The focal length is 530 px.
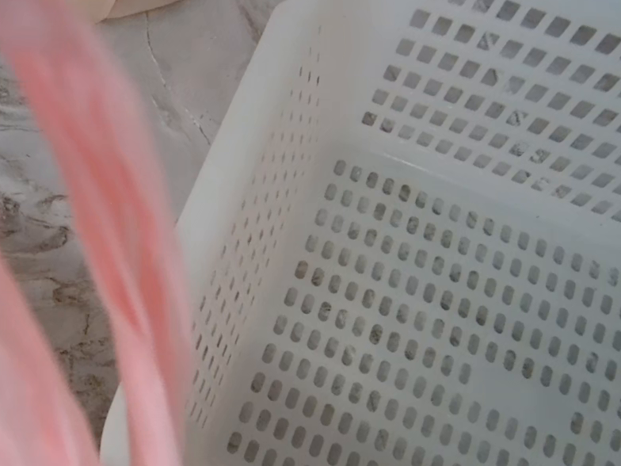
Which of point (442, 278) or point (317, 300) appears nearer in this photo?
point (317, 300)

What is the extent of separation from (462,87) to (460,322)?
0.357 feet

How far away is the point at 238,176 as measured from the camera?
204 mm

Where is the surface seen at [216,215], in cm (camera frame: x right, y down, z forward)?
(-3.5, -0.6, 19.6)

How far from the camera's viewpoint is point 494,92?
0.301m

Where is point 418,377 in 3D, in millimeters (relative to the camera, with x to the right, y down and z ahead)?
(52, 71, 293)

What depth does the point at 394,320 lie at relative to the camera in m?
0.301

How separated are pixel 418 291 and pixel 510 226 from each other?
2.47 inches

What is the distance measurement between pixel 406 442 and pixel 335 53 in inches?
7.06

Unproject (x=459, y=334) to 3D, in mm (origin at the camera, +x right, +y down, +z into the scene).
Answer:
(73, 52, 309)

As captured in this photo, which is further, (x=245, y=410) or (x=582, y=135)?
(x=582, y=135)

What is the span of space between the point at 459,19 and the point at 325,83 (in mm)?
60

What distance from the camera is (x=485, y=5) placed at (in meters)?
0.279

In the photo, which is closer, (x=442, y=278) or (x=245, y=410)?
(x=245, y=410)

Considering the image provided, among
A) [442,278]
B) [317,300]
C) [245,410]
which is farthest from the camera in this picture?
[442,278]

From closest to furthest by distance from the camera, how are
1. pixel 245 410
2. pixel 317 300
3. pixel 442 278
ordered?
1. pixel 245 410
2. pixel 317 300
3. pixel 442 278

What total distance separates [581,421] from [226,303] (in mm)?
194

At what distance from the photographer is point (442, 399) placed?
0.293 metres

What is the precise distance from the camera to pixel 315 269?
0.304 m

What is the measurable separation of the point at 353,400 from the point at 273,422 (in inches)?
1.75

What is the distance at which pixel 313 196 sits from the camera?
317 mm

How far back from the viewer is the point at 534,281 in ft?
1.080

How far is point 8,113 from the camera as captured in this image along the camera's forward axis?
300 mm
